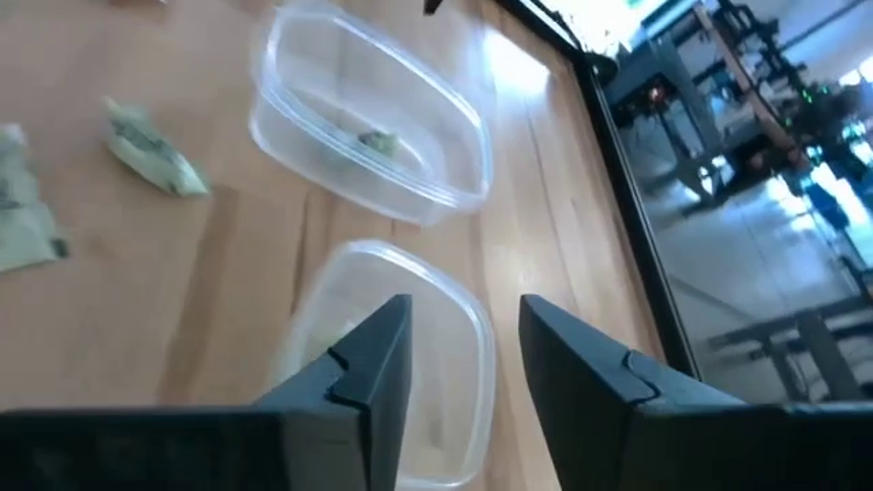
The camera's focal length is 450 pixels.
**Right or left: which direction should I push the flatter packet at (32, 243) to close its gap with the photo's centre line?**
right

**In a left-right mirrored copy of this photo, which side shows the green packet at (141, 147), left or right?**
right

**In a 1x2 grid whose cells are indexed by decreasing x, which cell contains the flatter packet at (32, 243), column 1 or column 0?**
column 1

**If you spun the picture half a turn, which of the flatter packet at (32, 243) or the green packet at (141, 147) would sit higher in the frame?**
the flatter packet

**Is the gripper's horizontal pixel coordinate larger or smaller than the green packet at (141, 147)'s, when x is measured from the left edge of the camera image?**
larger

